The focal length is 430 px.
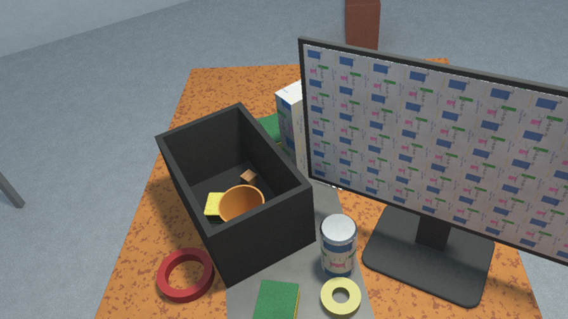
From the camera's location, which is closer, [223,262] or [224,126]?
[223,262]

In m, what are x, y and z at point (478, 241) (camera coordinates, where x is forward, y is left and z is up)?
(0.831, -0.376, -0.159)

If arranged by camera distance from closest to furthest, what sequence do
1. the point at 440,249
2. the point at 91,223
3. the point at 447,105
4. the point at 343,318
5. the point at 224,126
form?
the point at 447,105, the point at 343,318, the point at 440,249, the point at 224,126, the point at 91,223

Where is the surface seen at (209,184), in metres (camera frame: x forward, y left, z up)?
(1.012, 0.175, -0.059)

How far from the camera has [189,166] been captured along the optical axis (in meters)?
0.975

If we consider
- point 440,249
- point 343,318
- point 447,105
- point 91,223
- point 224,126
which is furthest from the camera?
point 91,223

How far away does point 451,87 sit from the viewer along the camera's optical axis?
0.571 meters

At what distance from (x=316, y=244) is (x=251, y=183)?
0.214m

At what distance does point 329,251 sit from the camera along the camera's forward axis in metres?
0.752

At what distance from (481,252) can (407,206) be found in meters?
0.183

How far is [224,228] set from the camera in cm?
71.0

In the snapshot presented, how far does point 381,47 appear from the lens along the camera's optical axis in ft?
9.208

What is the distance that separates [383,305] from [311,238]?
0.605ft

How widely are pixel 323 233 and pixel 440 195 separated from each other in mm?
205

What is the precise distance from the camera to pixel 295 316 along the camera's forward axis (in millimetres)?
745

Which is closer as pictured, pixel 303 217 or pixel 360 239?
pixel 303 217

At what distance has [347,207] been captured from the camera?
3.054ft

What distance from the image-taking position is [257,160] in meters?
0.980

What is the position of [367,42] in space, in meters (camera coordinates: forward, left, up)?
(2.718, -0.526, 0.738)

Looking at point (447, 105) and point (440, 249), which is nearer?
point (447, 105)

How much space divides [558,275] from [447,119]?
4.427ft

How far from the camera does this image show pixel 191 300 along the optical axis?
0.805 m

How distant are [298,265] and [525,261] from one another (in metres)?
1.215
